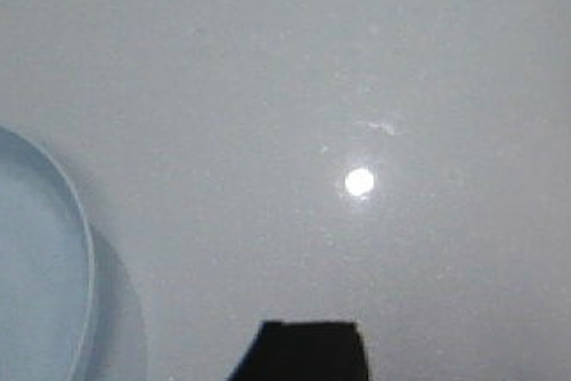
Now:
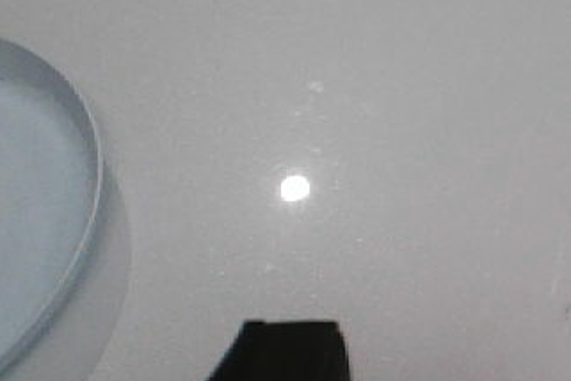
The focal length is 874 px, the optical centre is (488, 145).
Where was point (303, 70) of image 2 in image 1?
[307, 94]
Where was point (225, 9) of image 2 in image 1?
[212, 39]
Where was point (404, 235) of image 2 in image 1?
[449, 271]
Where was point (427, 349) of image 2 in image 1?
out of view
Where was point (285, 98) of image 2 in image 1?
[291, 130]
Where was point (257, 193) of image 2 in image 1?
[274, 246]
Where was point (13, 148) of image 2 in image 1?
out of view
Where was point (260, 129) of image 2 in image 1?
[268, 170]
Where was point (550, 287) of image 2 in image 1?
out of view
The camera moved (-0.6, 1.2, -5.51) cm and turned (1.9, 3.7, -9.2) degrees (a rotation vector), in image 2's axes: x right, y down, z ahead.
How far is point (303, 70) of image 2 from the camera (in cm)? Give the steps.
Same point in image 1: (307, 94)
Lens distortion: small
Corrected for the turn = (307, 94) rotated by (-1.9, -3.7, 9.2) degrees = (256, 89)
Disparity in x = 256 - 303 = -47 px
Pixels from centre = 256 - 488 = -232 px
Depth = (focal length * move right - pixels from centre * move ahead) / disparity = (874 * (-0.6) - (-232) * (-5.51)) / (-47) = (-524.4 - 1278.32) / (-47) = -1802.72 / (-47) = 38.4 cm
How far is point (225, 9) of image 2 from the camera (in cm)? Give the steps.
Same point in image 1: (212, 39)
Lens distortion: small
Corrected for the turn = (212, 39) rotated by (-1.9, -3.7, 9.2) degrees = (169, 18)
Disparity in x = 169 - 225 = -56 px
Pixels from centre = 169 - 488 = -319 px
Depth = (focal length * move right - pixels from centre * move ahead) / disparity = (874 * (-0.6) - (-319) * (-5.51)) / (-56) = (-524.4 - 1757.69) / (-56) = -2282.09 / (-56) = 40.8 cm
